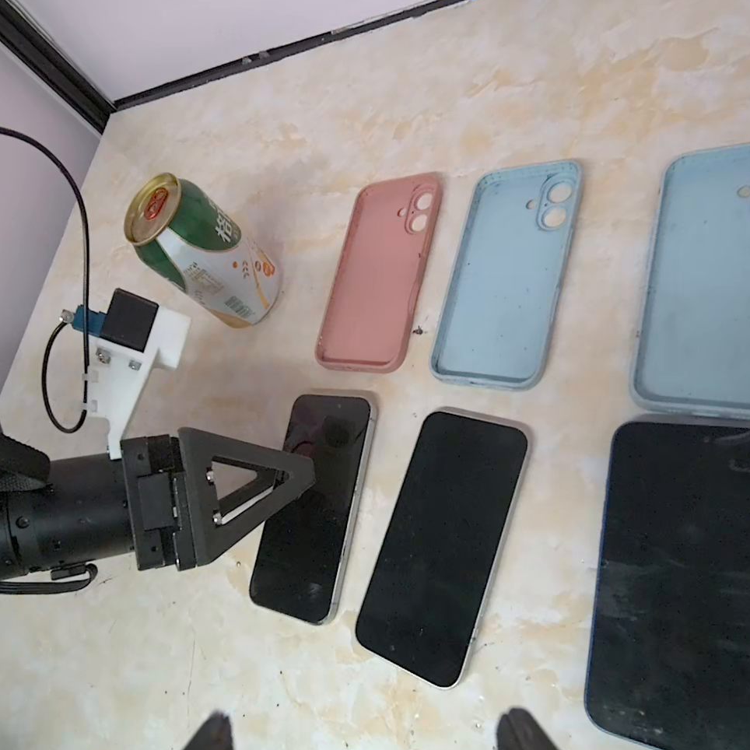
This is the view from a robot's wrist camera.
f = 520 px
Prompt: Poking the black phone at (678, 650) so it moves away from the image's vertical centre line: left or right side?
Response: left

Prompt: If I flick the black phone sideways toward whichever left-or-right border of the image is closest, does it go left or right?
Response: right

